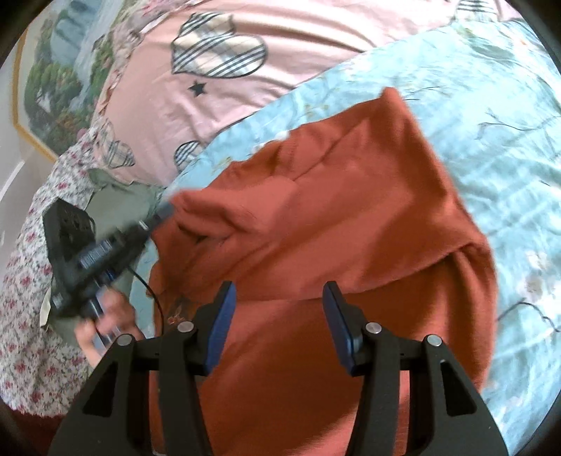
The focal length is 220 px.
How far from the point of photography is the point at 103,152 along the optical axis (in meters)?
0.524

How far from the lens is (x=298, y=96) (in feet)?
1.131

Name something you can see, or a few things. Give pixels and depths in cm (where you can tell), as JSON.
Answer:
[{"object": "floral quilt", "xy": [28, 281]}, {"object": "rust-orange knit garment", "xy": [316, 218], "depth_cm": 22.8}, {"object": "pink bedsheet", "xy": [263, 84], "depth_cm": 35.8}, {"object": "light blue floral cloth", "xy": [491, 123]}]

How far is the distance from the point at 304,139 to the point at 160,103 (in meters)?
0.384

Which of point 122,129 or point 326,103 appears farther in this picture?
point 122,129

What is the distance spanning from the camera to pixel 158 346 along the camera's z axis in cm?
6.9

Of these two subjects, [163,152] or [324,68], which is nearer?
[324,68]

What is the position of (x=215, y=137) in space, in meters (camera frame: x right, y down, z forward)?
(-0.155, -0.240, 0.479)

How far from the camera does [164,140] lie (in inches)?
19.02

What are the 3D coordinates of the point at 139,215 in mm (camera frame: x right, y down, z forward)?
(-448, -65, 595)

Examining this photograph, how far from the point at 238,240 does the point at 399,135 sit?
21.1cm

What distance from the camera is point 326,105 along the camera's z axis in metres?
0.303

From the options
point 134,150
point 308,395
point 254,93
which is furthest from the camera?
point 134,150

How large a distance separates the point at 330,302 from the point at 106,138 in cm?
76.5

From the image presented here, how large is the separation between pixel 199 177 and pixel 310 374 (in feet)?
1.533

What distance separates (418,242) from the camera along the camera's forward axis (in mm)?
134

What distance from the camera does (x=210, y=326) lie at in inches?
3.16

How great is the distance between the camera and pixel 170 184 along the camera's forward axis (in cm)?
63.3
